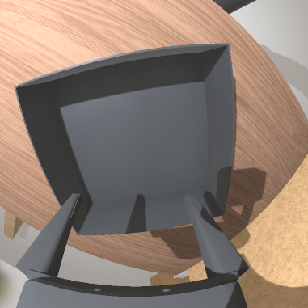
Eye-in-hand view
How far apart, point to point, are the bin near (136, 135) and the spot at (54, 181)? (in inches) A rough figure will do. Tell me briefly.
The real-world distance between the bin near (136, 135) and the spot at (54, 181) is approximately 6 inches.
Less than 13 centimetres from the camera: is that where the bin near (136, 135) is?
no
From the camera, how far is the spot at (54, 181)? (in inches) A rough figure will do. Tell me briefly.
The z-distance from the camera to the spot at (54, 181) is 8 inches.
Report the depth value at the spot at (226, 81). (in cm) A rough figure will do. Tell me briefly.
The estimated depth of the spot at (226, 81) from the camera is 17 centimetres.
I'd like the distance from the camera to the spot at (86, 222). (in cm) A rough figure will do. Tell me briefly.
Seen from the camera, the spot at (86, 222) lies at a depth of 27 centimetres.
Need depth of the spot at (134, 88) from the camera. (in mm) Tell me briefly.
The distance from the camera to the spot at (134, 88) is 231 millimetres.
